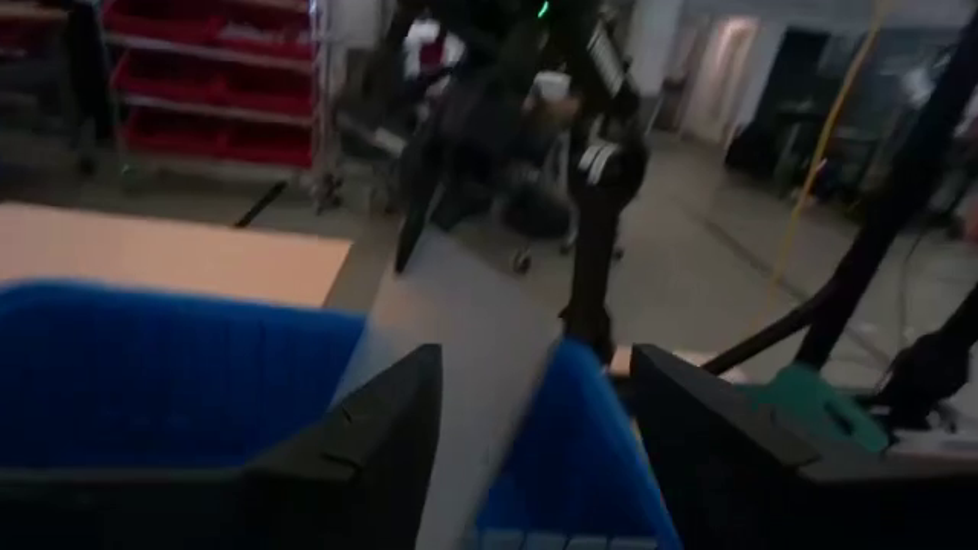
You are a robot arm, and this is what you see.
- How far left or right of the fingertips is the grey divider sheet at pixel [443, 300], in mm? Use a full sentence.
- Seen from the wrist camera, the grey divider sheet at pixel [443, 300] is offset from the fingertips by 43 mm to the left.
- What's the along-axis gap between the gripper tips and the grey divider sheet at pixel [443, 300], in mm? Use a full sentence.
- The forward offset of the grey divider sheet at pixel [443, 300] from the gripper's fingertips along the gripper's pointing direction is 205 mm.
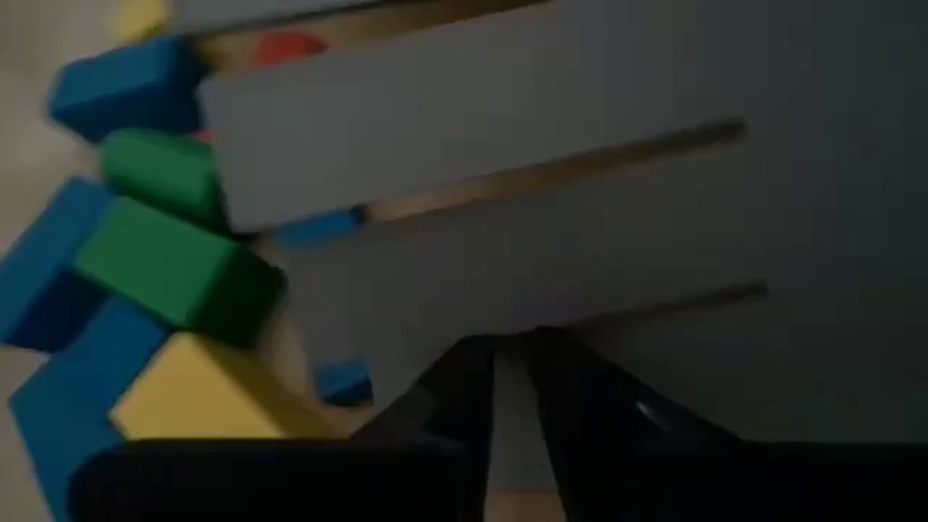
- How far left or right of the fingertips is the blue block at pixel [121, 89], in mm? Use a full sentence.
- Seen from the wrist camera, the blue block at pixel [121, 89] is offset from the fingertips by 163 mm to the left.
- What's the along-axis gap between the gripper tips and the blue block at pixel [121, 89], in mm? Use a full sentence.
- The forward offset of the blue block at pixel [121, 89] from the gripper's fingertips along the gripper's pointing direction is 120 mm.
